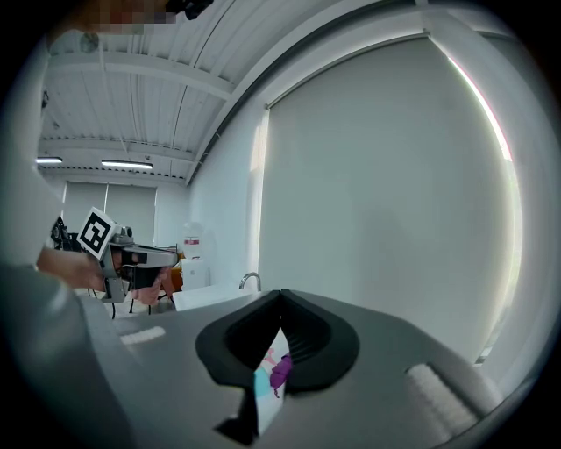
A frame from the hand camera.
the spot at (218,294) camera distance ... 910 mm.
3D dist the spot at (379,239) to the spot at (218,294) ... 1110 mm.
camera depth of the spot at (335,210) ... 659 mm.
excess range of the spot at (168,243) relative to the spot at (308,162) ... 2795 mm.
nearer the camera, the spot at (379,239) or the spot at (205,124) ... The spot at (379,239).
distance camera to the spot at (209,156) ... 2084 mm.
